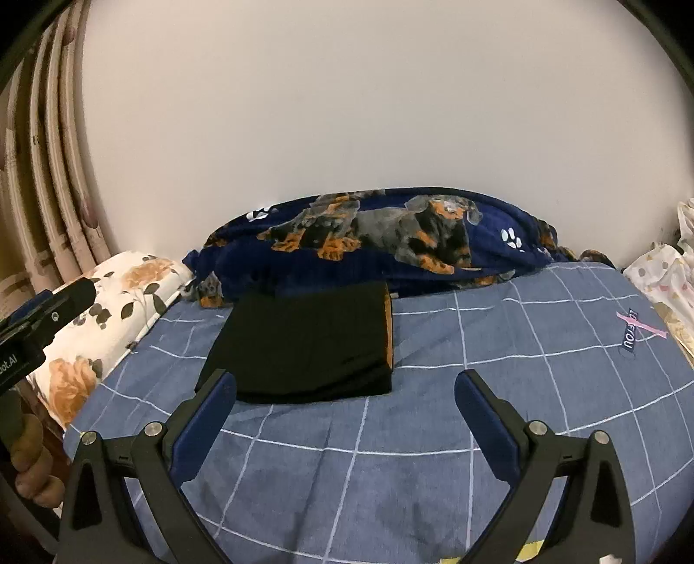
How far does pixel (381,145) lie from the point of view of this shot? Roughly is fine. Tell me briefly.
About 50 centimetres from the camera.
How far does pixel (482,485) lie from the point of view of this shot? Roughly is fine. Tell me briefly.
About 18 centimetres from the camera.
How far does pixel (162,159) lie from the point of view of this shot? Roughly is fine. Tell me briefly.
About 57 centimetres from the camera.
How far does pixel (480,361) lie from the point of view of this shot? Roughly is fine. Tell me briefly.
About 31 centimetres from the camera.
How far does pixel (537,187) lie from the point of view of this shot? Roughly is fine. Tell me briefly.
About 47 centimetres from the camera.
